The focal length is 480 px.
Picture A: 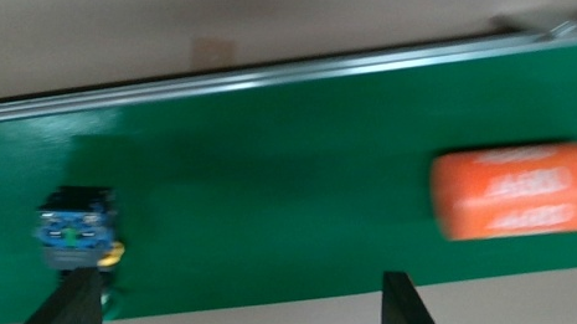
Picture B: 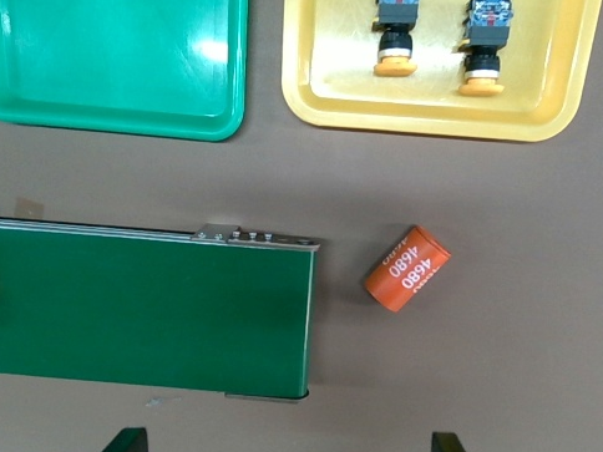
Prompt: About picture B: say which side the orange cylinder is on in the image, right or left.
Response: right

